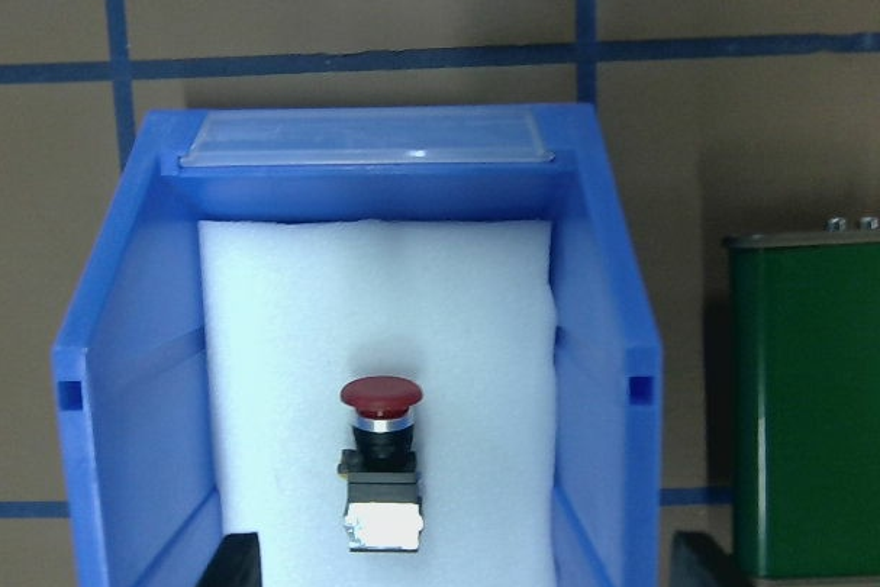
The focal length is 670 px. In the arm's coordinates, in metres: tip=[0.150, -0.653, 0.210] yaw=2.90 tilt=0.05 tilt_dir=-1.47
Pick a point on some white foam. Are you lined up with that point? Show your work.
White foam: at (440, 305)
Where the gripper would land: (453, 396)
Gap right in the picture ≈ -0.006 m
Gap up in the picture ≈ 0.046 m
Picture right, in the arm's axes = (cos(yaw), sin(yaw)) = (cos(2.90), sin(2.90)) = (-0.971, 0.239)
Picture up, in the arm's axes = (-sin(yaw), cos(yaw)) = (-0.239, -0.971)
Move = gap right · picture right + gap up · picture up = -0.006 · (-0.971, 0.239) + 0.046 · (-0.239, -0.971) = (-0.005, -0.046) m
Target = tip + move = (0.150, -0.653) + (-0.005, -0.046) = (0.145, -0.699) m
Distance to move = √((-0.005)² + (-0.046)²) = 0.046 m
Lined up (within 0.02 m)? 0.046 ≥ 0.02, so no
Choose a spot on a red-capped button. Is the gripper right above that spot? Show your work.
Red-capped button: at (379, 396)
Where the gripper would land: (453, 396)
Gap right in the picture ≈ -0.034 m
Gap up in the picture ≈ 0.008 m
Picture right, in the arm's axes = (cos(yaw), sin(yaw)) = (cos(2.90), sin(2.90)) = (-0.971, 0.239)
Picture up, in the arm's axes = (-sin(yaw), cos(yaw)) = (-0.239, -0.971)
Move = gap right · picture right + gap up · picture up = -0.034 · (-0.971, 0.239) + 0.008 · (-0.239, -0.971) = (0.031, -0.016) m
Target = tip + move = (0.150, -0.653) + (0.031, -0.016) = (0.181, -0.669) m
Distance to move = √(0.031² + (-0.016)²) = 0.035 m
Lined up (within 0.02 m)? 0.035 ≥ 0.02, so no
